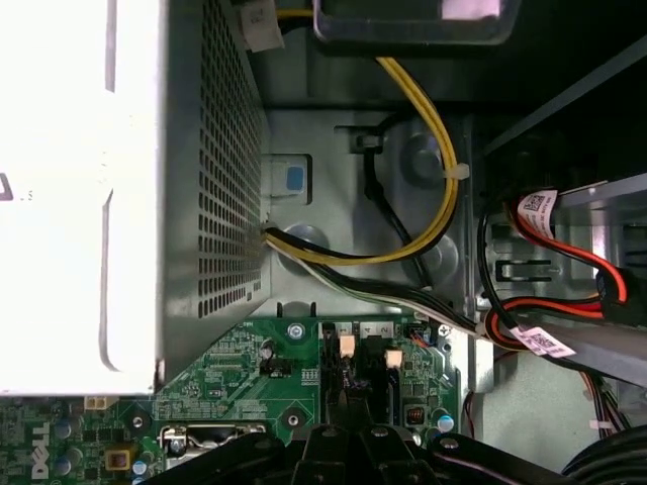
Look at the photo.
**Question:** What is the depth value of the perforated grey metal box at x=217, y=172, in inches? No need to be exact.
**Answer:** Its depth is about 4 in.

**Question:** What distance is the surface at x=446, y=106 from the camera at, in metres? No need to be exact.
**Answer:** The depth is 0.20 m.

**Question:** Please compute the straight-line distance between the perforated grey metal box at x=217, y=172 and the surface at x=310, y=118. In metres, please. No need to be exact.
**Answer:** Roughly 0.13 m in a straight line.

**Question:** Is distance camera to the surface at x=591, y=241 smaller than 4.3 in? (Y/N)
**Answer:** N

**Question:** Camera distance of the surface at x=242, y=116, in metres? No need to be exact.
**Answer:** It's 0.13 m away.

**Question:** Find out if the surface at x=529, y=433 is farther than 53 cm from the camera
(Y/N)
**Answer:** N

